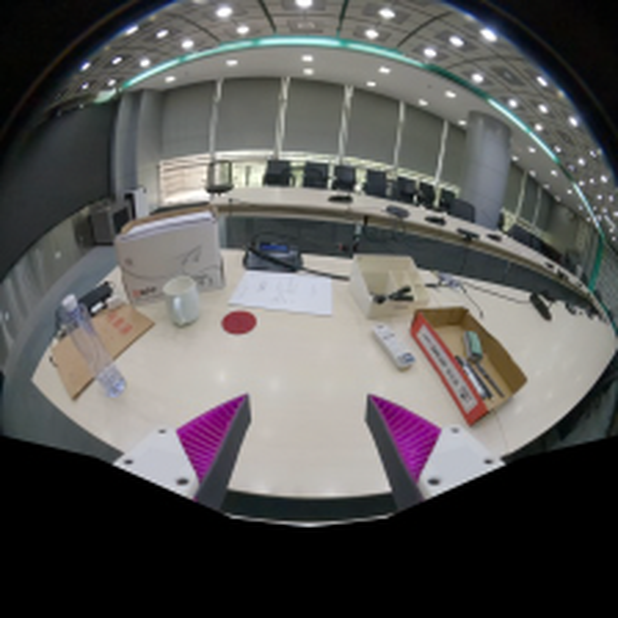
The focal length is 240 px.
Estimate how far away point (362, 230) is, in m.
2.235
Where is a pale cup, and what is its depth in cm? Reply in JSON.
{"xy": [183, 299], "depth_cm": 52.0}
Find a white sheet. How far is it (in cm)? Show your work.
Location: (285, 291)
Opposite edges: (237, 286), (333, 297)
Size in pixels = √((333 - 237)² + (297 - 286)²) = 97 px
Actual size ≈ 30.1 cm
Depth = focal length × actual size / size in pixels = 240 × 30.1 / 97 = 74.5 cm
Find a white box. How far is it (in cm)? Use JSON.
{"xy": [166, 255], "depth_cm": 56.3}
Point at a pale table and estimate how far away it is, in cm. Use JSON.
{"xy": [304, 373], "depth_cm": 49.6}
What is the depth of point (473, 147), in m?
2.921
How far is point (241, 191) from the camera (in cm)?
214.2
